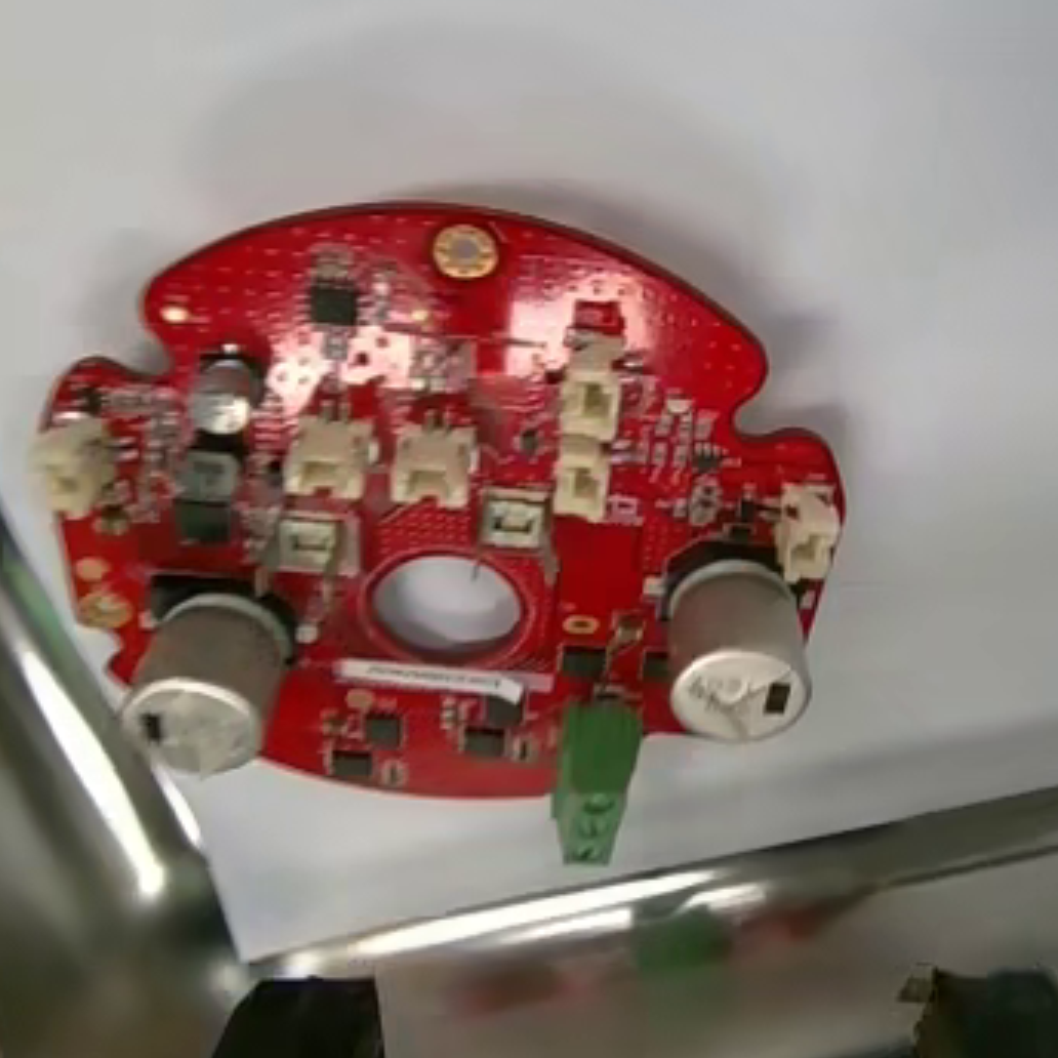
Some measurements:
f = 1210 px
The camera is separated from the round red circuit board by 14.0 cm.
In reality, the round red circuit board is 9.1 cm wide.
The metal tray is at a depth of 17.2 cm.
